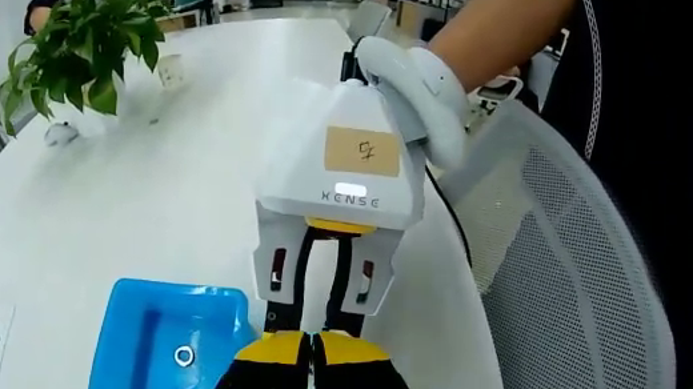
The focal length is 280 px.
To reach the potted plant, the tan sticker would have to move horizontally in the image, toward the left.
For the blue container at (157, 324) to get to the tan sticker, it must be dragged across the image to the right.
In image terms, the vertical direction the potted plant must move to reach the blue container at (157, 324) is down.
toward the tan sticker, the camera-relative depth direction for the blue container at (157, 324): closer
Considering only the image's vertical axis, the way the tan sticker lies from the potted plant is down.
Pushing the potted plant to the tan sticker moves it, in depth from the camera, closer
